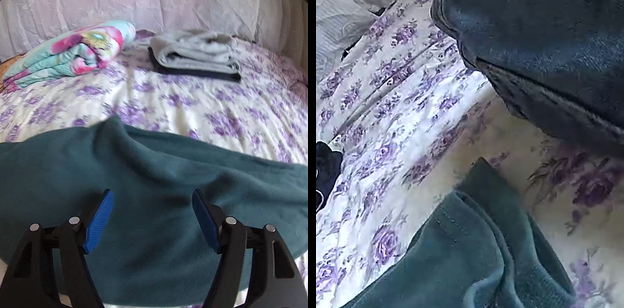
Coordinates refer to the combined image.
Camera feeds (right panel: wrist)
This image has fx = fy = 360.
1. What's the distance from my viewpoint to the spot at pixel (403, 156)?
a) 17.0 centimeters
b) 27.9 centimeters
b
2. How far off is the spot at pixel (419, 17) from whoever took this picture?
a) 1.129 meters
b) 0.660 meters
b
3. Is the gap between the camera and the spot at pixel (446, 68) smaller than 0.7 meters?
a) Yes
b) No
a
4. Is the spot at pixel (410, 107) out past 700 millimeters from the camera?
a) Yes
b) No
b
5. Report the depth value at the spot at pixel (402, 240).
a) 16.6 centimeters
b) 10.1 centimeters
a
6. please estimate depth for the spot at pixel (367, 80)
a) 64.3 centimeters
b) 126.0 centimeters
a
